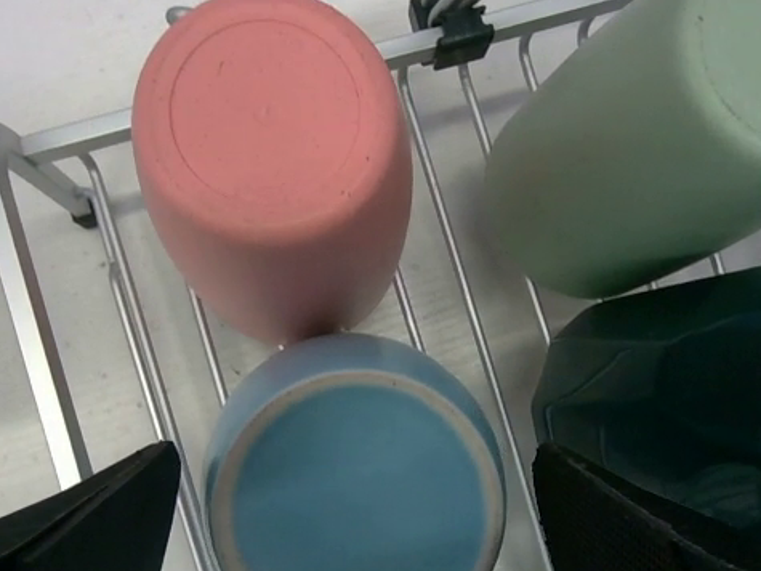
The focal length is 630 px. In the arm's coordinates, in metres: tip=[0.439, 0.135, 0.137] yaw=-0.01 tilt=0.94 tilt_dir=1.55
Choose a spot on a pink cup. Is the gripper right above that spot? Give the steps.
Pink cup: at (273, 146)
Spot straight below the gripper: (353, 448)
Offset right in the picture ≈ -0.016 m
Offset up in the picture ≈ 0.060 m
Picture right, in the arm's axes = (cos(yaw), sin(yaw)) = (cos(-0.01), sin(-0.01)) = (1.000, -0.010)
Picture up, in the arm's axes = (-sin(yaw), cos(yaw)) = (0.010, 1.000)
Move = offset right · picture right + offset up · picture up = -0.016 · (1.000, -0.010) + 0.060 · (0.010, 1.000) = (-0.015, 0.060) m
Goal = tip + move = (0.439, 0.135) + (-0.015, 0.060) = (0.424, 0.195) m
Length of the move = √((-0.015)² + 0.060²) = 0.062 m
Lined up (within 0.02 m)? 0.062 ≥ 0.02, so no
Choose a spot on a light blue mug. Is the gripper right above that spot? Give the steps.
Light blue mug: at (354, 465)
Spot straight below the gripper: (353, 448)
Offset right in the picture ≈ 0.000 m
Offset up in the picture ≈ -0.002 m
Picture right, in the arm's axes = (cos(yaw), sin(yaw)) = (cos(-0.01), sin(-0.01)) = (1.000, -0.010)
Picture up, in the arm's axes = (-sin(yaw), cos(yaw)) = (0.010, 1.000)
Move = offset right · picture right + offset up · picture up = 0.000 · (1.000, -0.010) + (-0.002) · (0.010, 1.000) = (0.000, -0.002) m
Goal = tip + move = (0.439, 0.135) + (0.000, -0.002) = (0.439, 0.133) m
Length of the move = √(0.000² + (-0.002)²) = 0.002 m
Lined up (within 0.02 m)? 0.002 < 0.02, so yes
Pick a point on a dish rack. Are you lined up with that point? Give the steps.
Dish rack: at (2, 154)
Spot straight below the gripper: (353, 448)
Offset right in the picture ≈ -0.104 m
Offset up in the picture ≈ 0.084 m
Picture right, in the arm's axes = (cos(yaw), sin(yaw)) = (cos(-0.01), sin(-0.01)) = (1.000, -0.010)
Picture up, in the arm's axes = (-sin(yaw), cos(yaw)) = (0.010, 1.000)
Move = offset right · picture right + offset up · picture up = -0.104 · (1.000, -0.010) + 0.084 · (0.010, 1.000) = (-0.103, 0.085) m
Goal = tip + move = (0.439, 0.135) + (-0.103, 0.085) = (0.336, 0.220) m
Length of the move = √((-0.103)² + 0.085²) = 0.134 m
Lined up (within 0.02 m)? 0.134 ≥ 0.02, so no
